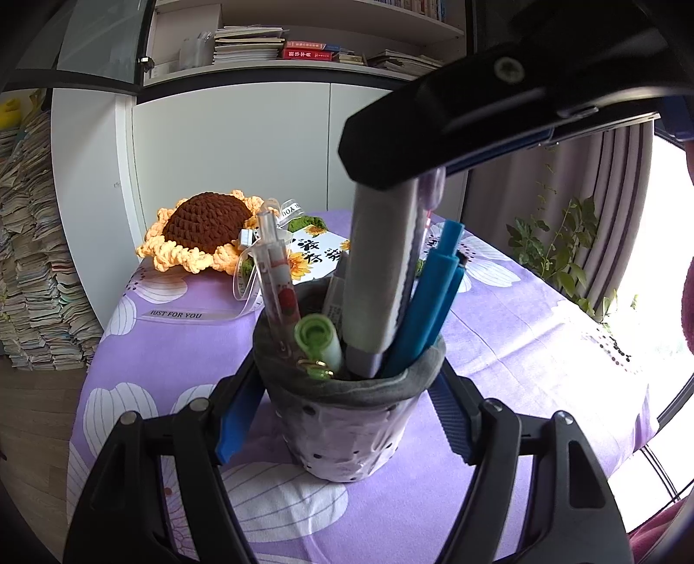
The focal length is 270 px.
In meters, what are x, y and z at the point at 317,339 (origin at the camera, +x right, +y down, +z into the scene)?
(-0.009, 0.016, 0.076)

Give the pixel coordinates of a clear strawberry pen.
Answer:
(280,278)

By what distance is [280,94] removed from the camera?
0.514 m

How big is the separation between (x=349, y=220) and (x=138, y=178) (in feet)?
1.791

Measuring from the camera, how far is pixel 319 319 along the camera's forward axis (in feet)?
0.251

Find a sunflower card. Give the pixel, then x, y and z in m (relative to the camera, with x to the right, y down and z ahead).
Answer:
(317, 256), at (-0.035, -0.030, 0.294)

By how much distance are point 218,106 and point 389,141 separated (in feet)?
2.161

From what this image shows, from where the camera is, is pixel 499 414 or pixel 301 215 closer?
pixel 499 414

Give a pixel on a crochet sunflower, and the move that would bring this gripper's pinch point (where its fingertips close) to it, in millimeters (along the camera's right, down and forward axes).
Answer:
(204, 230), offset (-174, -99, 153)

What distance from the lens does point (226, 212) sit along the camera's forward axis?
306 mm

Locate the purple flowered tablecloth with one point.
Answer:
[542, 347]

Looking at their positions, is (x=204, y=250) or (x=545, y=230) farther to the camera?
(x=545, y=230)

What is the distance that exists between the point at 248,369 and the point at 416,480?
0.389 feet

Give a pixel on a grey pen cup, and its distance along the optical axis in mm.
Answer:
[347, 434], 82 mm

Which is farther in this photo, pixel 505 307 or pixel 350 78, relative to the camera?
pixel 350 78

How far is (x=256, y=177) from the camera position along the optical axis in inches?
23.87

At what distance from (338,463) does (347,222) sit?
0.414m

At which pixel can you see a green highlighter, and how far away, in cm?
(319, 336), 7.6 cm

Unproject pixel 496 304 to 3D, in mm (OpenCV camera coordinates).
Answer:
(174, 24, 278)

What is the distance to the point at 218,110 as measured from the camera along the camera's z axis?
0.476 m

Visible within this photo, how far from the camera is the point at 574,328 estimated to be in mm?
236

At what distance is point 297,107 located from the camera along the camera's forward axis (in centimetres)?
54.8

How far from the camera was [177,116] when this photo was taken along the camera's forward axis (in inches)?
17.31
